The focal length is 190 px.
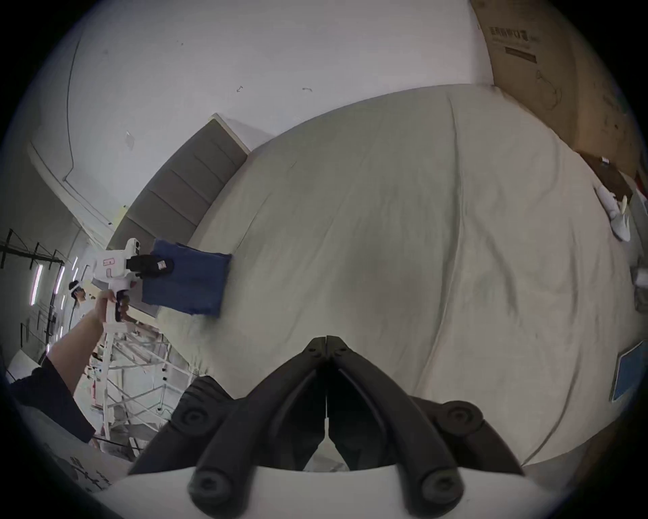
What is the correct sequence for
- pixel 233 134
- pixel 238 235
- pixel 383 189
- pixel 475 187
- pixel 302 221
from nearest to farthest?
pixel 475 187 < pixel 383 189 < pixel 302 221 < pixel 238 235 < pixel 233 134

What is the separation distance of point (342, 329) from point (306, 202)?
0.975ft

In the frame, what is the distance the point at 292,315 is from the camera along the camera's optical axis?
0.295 meters

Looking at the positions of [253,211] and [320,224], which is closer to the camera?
[320,224]

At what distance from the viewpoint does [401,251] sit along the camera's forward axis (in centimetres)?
26.0

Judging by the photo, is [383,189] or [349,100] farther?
[349,100]

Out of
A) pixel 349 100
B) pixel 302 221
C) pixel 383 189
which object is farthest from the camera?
pixel 349 100

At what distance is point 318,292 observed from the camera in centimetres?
29.4

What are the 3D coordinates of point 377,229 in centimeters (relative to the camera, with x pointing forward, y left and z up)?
(29.9, -8.7, 4.9)

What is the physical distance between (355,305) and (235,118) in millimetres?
1304

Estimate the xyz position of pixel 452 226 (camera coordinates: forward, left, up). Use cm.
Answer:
(23.7, -18.8, 4.9)

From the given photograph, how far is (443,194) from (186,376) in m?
1.613

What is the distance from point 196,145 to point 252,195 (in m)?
0.636

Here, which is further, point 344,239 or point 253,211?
point 253,211

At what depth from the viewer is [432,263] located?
0.229m

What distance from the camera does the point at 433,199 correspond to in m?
0.273

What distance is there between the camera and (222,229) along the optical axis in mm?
609

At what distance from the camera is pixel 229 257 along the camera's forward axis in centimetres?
47.4

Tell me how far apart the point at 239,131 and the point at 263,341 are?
4.242ft

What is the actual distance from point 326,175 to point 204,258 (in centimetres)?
37.0

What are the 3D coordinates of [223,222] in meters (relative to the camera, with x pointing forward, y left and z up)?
(0.640, 0.371, 0.137)

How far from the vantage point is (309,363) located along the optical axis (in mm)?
81

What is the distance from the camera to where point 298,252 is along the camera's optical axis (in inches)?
14.12
